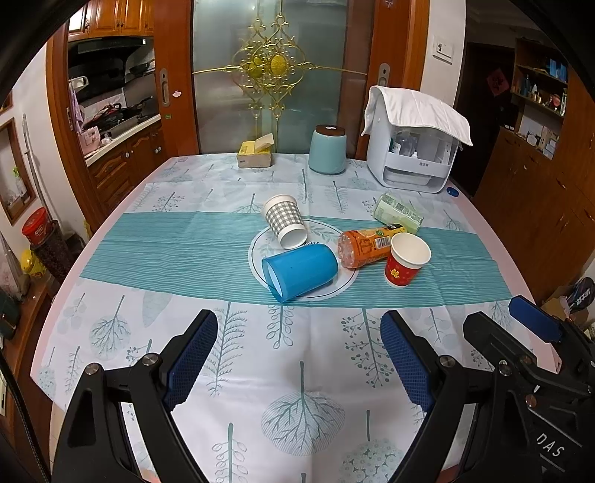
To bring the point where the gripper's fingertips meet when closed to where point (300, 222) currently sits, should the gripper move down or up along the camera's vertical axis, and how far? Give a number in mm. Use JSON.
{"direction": "up", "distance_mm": 87}

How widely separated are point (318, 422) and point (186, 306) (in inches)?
9.91

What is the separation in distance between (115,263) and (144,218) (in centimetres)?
14.8

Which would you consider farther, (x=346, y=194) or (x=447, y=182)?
(x=447, y=182)

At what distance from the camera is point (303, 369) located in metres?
0.267

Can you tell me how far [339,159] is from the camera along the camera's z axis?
0.617 metres

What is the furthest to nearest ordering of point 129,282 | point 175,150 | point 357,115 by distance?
point 175,150 → point 357,115 → point 129,282

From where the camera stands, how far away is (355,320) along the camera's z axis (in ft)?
1.056

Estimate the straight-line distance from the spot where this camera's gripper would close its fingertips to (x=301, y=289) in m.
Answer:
0.193

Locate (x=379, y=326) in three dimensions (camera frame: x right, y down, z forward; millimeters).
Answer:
(124, 110, 315)

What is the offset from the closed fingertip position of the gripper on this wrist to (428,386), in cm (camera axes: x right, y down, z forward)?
(4.6, 1.1, -7.2)

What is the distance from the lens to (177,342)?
0.082 meters

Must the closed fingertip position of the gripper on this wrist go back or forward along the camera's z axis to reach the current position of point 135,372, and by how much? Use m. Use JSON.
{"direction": "back", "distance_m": 0.071}

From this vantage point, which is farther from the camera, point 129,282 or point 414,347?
point 129,282

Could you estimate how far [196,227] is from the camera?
45.1 cm

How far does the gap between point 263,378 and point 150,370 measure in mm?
224

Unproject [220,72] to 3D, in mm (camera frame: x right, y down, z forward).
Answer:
(-253, -605, 562)

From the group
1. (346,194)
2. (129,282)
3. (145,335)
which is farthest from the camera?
(346,194)

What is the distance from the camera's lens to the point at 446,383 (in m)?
0.055

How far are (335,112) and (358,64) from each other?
20.3 centimetres

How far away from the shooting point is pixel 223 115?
681 mm

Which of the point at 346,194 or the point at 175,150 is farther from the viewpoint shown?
the point at 175,150

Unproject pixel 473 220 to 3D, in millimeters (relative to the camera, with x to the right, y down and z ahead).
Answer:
(549, -98, 546)

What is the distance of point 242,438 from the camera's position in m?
0.196

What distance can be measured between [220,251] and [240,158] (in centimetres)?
36.0

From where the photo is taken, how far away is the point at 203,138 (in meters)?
0.729

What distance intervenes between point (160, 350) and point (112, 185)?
1447mm
